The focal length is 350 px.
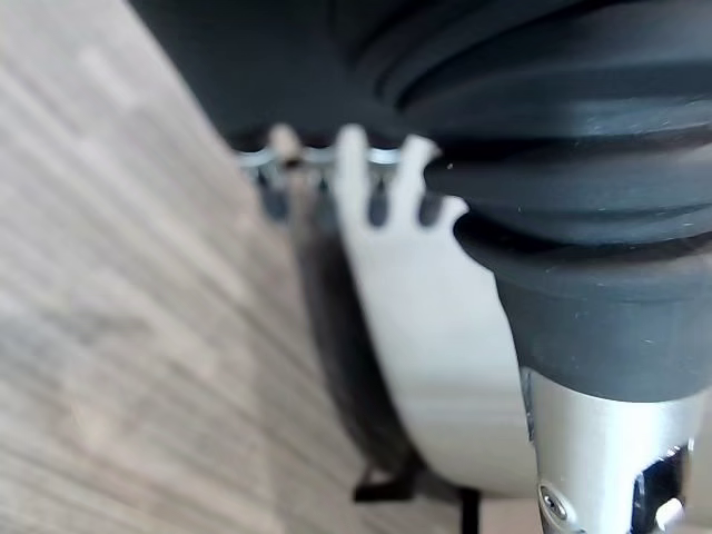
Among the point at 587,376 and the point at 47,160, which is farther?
the point at 47,160

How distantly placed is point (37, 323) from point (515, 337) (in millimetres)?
376

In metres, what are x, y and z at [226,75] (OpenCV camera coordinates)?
(-0.032, -0.050, 0.082)

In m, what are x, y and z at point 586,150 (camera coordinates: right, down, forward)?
(0.034, -0.021, 0.054)

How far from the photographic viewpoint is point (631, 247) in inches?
2.48

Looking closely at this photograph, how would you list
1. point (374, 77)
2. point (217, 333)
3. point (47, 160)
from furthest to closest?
point (217, 333) > point (47, 160) > point (374, 77)

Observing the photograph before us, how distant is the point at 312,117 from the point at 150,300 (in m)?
0.359

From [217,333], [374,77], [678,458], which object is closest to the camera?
[374,77]

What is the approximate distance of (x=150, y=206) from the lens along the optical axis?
390 millimetres

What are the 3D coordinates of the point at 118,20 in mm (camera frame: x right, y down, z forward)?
(-279, -302, 391)

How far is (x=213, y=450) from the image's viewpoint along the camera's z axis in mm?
400

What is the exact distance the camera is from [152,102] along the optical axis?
1.350 ft

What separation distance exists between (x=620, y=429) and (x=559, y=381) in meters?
0.019

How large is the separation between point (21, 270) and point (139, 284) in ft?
0.303

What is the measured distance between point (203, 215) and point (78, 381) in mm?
223

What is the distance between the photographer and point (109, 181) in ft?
1.182

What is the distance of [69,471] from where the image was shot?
11.63 inches

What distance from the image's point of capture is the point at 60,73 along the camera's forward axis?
33.7cm

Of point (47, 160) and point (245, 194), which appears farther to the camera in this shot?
point (245, 194)

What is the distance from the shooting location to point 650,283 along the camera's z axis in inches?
2.45

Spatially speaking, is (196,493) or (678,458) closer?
(678,458)

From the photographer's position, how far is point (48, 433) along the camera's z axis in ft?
0.948

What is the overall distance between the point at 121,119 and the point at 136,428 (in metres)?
0.326
